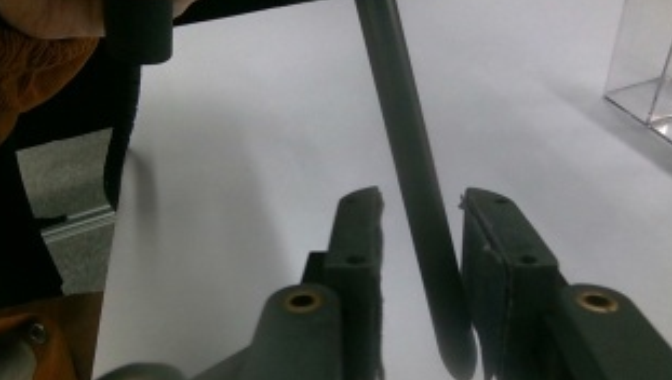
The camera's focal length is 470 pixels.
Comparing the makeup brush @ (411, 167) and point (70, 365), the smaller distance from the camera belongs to the makeup brush @ (411, 167).
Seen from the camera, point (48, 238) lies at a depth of 130.7 centimetres.
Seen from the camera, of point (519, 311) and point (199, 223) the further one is point (199, 223).
